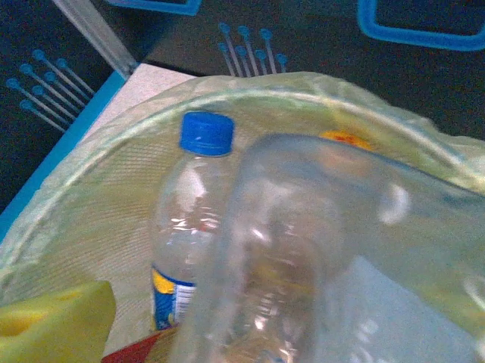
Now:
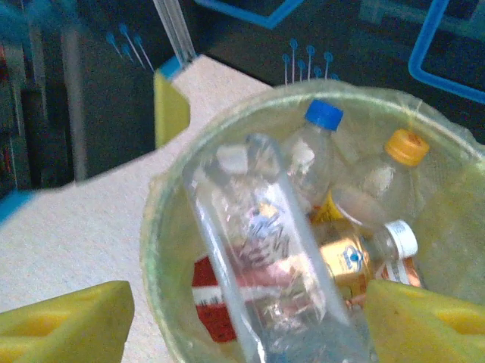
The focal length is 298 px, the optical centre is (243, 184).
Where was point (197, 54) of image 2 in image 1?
[138, 63]
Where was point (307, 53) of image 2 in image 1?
[241, 35]
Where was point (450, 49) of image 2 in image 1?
out of view
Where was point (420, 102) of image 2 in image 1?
[343, 85]
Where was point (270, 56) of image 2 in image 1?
[206, 48]
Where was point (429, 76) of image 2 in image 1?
[387, 29]
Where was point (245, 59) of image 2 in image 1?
[183, 57]
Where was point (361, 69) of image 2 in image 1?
[305, 40]
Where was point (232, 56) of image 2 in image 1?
[170, 57]
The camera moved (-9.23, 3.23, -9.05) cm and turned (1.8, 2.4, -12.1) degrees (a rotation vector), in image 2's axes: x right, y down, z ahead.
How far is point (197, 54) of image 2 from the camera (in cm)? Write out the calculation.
Match in image 1: (138, 63)
Lens distortion: small
With the camera's turn undone = (138, 63) rotated by (-1.8, -2.4, 12.1) degrees = (152, 52)
Shift in x = 152 - 197 = -45 px
Pixels from centre = 152 - 243 = -91 px
Depth = (focal length * move right - pixels from centre * move ahead) / shift = (298 * (-9.23) - (-91) * (-9.05)) / (-45) = (-2750.54 - 823.55) / (-45) = -3574.09 / (-45) = 79.4 cm
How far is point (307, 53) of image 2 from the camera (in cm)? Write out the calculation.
Match in image 1: (241, 35)
Lens distortion: small
With the camera's turn undone = (241, 35) rotated by (-1.8, -2.4, 12.1) degrees = (259, 48)
Shift in x = 259 - 307 = -48 px
Pixels from centre = 259 - 243 = 16 px
Depth = (focal length * move right - pixels from centre * move ahead) / shift = (298 * (-9.23) - 16 * (-9.05)) / (-48) = (-2750.54 - (-144.8)) / (-48) = -2605.74 / (-48) = 54.3 cm
